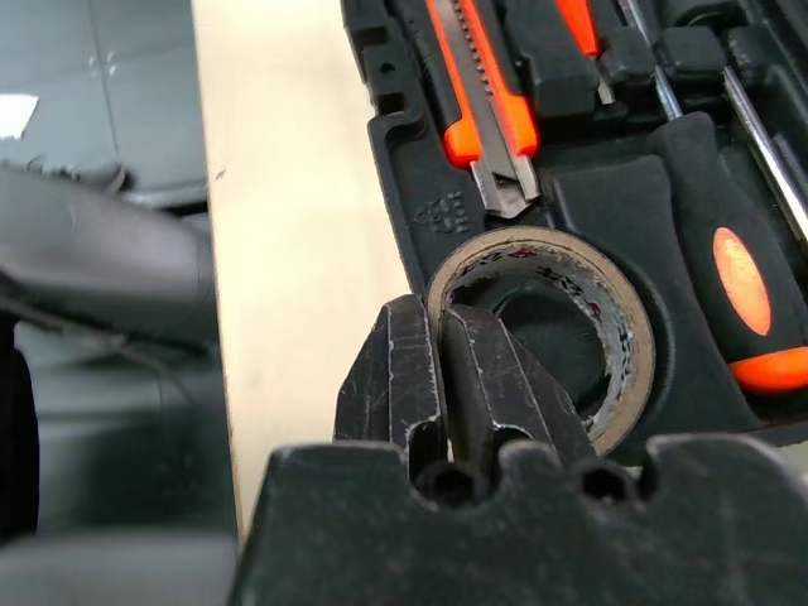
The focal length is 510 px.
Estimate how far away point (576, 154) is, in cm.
16.1
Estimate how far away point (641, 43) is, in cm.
16.2
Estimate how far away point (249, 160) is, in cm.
17.2
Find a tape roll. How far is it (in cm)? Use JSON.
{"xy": [551, 258], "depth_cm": 13.4}
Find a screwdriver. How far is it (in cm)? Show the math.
Location: (745, 284)
Endpoints: (682, 247), (759, 214)
Apparent size = sqrt((759 - 682)^2 + (247 - 214)^2) = 84 px
Real size ≈ 2.4 cm
Depth = focal length * real size / apparent size = 510 * 2.4 / 84 = 14.6 cm
